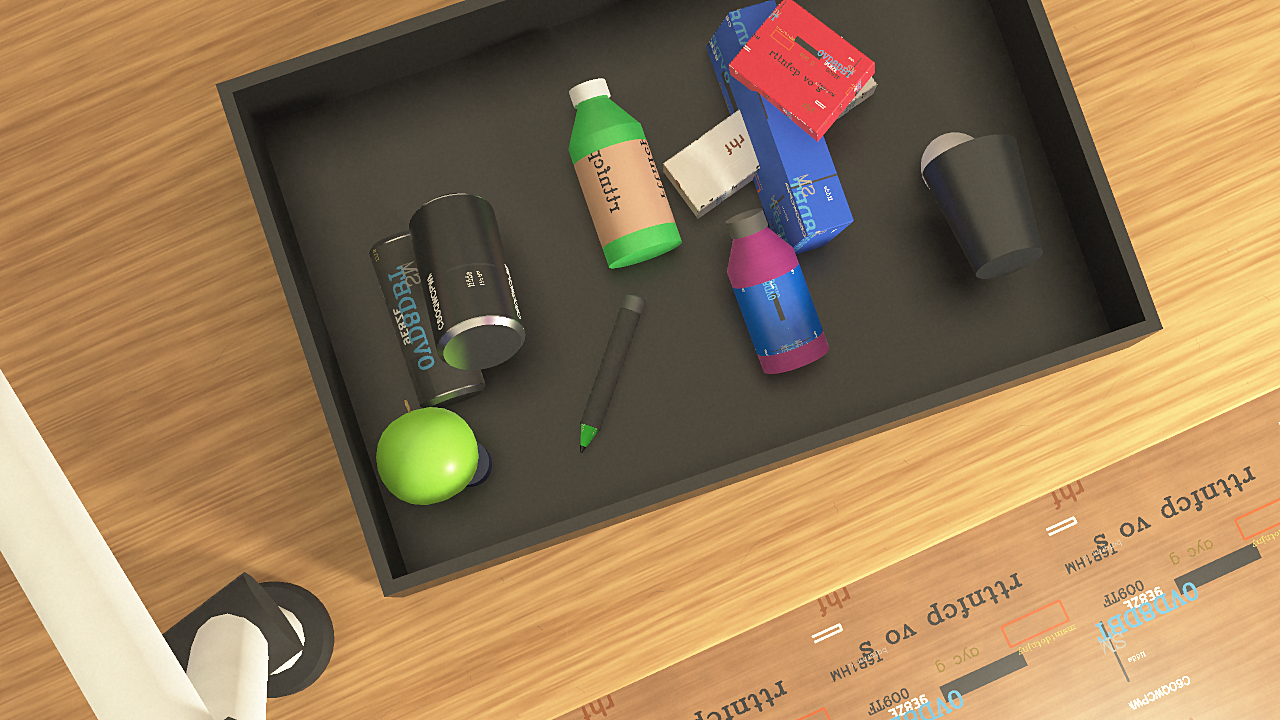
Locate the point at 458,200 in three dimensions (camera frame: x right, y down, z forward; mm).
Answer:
(-135, -119, 1691)

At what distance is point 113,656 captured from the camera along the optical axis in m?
1.195

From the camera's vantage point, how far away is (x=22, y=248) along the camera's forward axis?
179.1 cm

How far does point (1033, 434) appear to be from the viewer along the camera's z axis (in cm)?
176.9

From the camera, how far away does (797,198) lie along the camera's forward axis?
1.697 meters

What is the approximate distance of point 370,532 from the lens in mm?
1645

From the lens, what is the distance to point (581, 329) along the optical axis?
177.7 centimetres

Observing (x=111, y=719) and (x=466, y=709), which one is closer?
(x=111, y=719)

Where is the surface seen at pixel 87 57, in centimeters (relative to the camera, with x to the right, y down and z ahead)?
(-44.1, -24.1, 180.7)

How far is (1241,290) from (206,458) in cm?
82.2

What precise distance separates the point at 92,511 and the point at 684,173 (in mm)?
531

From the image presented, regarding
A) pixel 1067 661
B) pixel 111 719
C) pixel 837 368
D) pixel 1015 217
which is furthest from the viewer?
pixel 1067 661

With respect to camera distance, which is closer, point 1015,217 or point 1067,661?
point 1015,217

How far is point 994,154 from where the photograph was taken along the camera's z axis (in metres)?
1.668

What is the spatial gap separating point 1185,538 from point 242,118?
116.7 cm

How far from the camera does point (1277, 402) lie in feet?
7.849

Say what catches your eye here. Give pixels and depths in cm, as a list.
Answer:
- bottle (773, 295): 170.9 cm
- can (466, 281): 165.1 cm

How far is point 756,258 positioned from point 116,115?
52.6 cm
